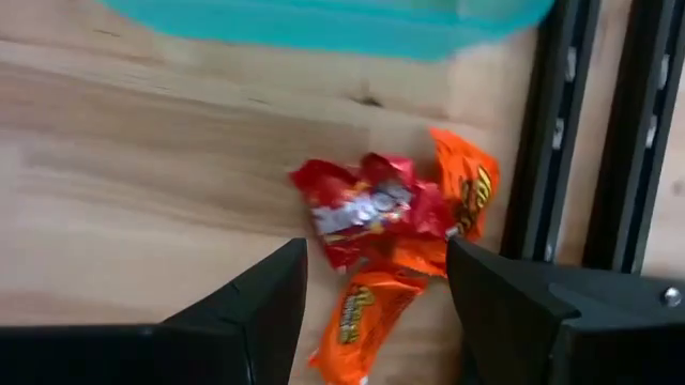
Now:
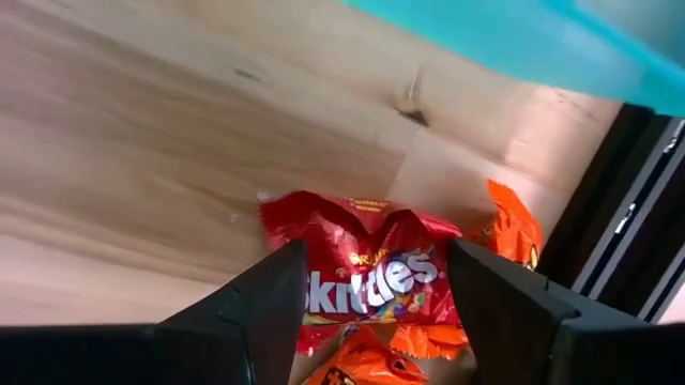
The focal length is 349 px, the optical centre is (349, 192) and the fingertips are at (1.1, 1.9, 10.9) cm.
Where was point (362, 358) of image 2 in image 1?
[373, 274]
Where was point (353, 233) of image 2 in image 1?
[346, 180]
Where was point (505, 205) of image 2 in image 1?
[448, 142]
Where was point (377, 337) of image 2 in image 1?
[380, 258]
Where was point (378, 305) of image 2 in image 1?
[367, 219]
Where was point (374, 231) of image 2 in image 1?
[359, 176]
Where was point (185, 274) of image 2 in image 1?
[252, 229]
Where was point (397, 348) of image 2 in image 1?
[399, 264]
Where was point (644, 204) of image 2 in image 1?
[570, 122]
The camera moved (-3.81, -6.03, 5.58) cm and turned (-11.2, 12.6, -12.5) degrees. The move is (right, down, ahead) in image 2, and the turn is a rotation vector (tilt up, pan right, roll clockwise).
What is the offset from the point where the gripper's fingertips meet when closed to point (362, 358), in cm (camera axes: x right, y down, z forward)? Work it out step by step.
In image 1: (373, 274)
Lens distortion: small
Corrected for the turn = (373, 274) rotated by (11.2, -12.6, 12.5) degrees = (286, 200)
Shift in y = 200 - 358 = -158 px
Pixels from centre = 200 - 192 = 8 px
Depth = (focal length * move down - pixels from centre * move ahead) / shift = (349 * (-6.03) - 8 * 5.58) / (-158) = (-2104.47 - 44.64) / (-158) = -2149.11 / (-158) = 13.6 cm
Right of the camera = (x - centre x) * depth / focal length = (362 - 349) * 13.6 / 349 = 0.5 cm
Down from the camera = (y - centre y) * depth / focal length = (358 - 192) * 13.6 / 349 = 6.5 cm
Offset = (right, down, depth) - fingertips = (0.5, 6.5, 13.6) - (1.1, 1.9, 10.9) = (-0.6, 4.6, 2.7) cm
Between the fingers? no
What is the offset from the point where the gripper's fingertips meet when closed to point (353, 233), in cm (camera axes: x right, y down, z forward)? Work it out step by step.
In image 1: (346, 180)
Lens distortion: small
Corrected for the turn = (346, 180) rotated by (11.2, -12.6, 12.5) degrees = (278, 100)
Shift in y = 100 - 233 = -133 px
Pixels from centre = 100 - 192 = -92 px
Depth = (focal length * move down - pixels from centre * move ahead) / shift = (349 * (-6.03) - (-92) * 5.58) / (-133) = (-2104.47 - (-513.36)) / (-133) = -1591.11 / (-133) = 12.0 cm
Right of the camera = (x - centre x) * depth / focal length = (353 - 349) * 12.0 / 349 = 0.1 cm
Down from the camera = (y - centre y) * depth / focal length = (233 - 192) * 12.0 / 349 = 1.4 cm
Offset = (right, down, depth) - fingertips = (0.1, 1.4, 12.0) - (1.1, 1.9, 10.9) = (-1.0, -0.5, 1.1) cm
Between the fingers? maybe
